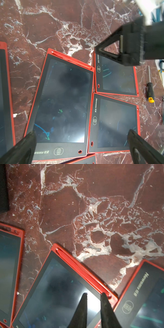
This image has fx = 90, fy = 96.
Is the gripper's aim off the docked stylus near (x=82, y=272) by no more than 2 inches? yes
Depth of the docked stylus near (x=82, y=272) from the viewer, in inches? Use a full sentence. The camera is separated from the docked stylus near (x=82, y=272) by 6.3 inches.
